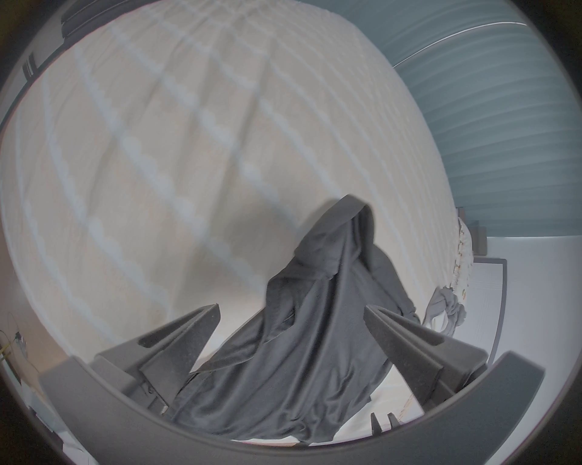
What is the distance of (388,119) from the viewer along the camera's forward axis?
31.5cm

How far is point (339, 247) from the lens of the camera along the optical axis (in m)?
0.169

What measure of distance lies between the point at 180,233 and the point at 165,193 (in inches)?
1.49

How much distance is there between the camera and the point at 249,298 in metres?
0.149

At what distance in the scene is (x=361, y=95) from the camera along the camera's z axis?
265 millimetres

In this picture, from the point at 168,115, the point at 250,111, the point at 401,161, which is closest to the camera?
the point at 168,115

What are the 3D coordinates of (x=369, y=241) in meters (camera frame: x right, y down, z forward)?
(0.092, 0.010, 0.172)

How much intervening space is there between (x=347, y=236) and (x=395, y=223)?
0.185 metres

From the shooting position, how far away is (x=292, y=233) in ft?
0.566

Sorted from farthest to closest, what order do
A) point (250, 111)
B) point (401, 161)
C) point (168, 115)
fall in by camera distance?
1. point (401, 161)
2. point (250, 111)
3. point (168, 115)

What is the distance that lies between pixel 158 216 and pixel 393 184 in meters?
0.383

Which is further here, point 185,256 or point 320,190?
point 320,190

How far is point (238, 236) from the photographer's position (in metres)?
0.145

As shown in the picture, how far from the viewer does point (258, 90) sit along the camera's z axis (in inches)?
5.99

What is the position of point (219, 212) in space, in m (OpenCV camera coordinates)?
(-0.065, -0.018, 0.135)

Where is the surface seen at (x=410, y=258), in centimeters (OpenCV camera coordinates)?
(29.1, 6.3, 32.2)

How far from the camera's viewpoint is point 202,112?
12.3 centimetres

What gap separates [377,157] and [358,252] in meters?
0.203

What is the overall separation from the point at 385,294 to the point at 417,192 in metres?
0.312

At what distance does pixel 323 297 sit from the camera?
18.3 centimetres

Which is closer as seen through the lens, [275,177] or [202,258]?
[202,258]

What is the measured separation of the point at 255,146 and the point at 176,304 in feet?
0.575

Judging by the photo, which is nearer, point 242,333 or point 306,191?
point 242,333
